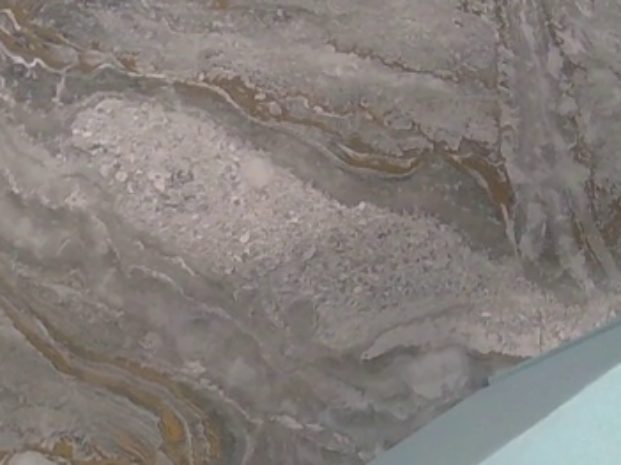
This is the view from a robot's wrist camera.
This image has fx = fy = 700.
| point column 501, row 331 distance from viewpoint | 9.9in |
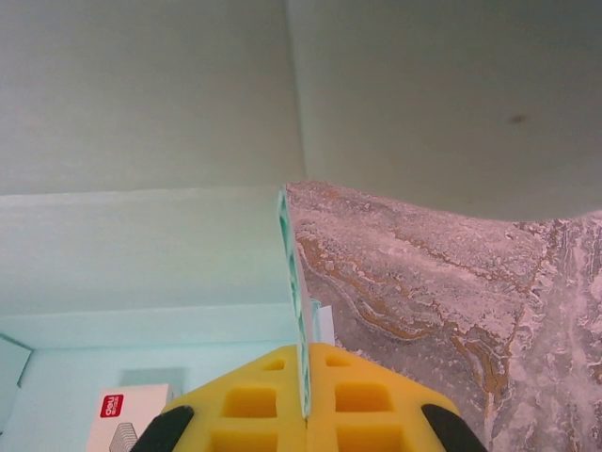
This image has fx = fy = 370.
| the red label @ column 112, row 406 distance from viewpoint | 6.1in |
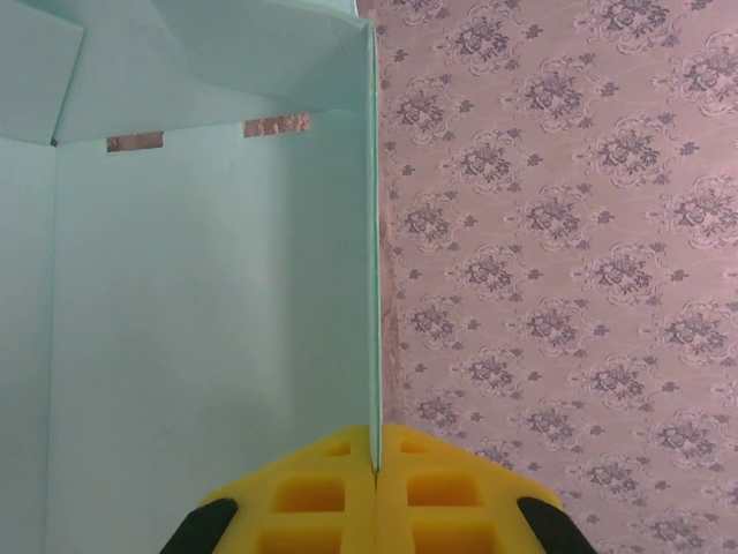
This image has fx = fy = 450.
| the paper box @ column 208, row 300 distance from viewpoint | 5.1in |
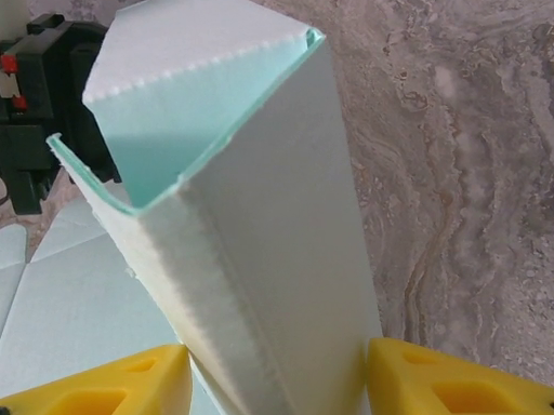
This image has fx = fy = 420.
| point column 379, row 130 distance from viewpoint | 12.7in |
